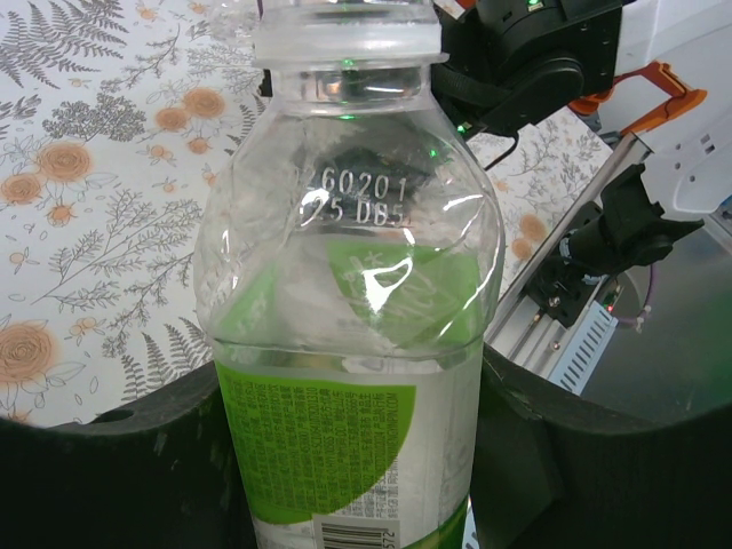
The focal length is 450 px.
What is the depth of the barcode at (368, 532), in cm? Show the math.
True size ≈ 1.5 cm
Opposite edges: (317, 532), (398, 532)
Size in the image = 398 − 317 = 81 px
Depth = focal length × true size ÷ size in the image = 450 × 1.5 ÷ 81 = 8.3 cm
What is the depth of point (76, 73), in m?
0.433
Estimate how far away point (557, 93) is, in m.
0.240
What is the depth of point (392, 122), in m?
0.076
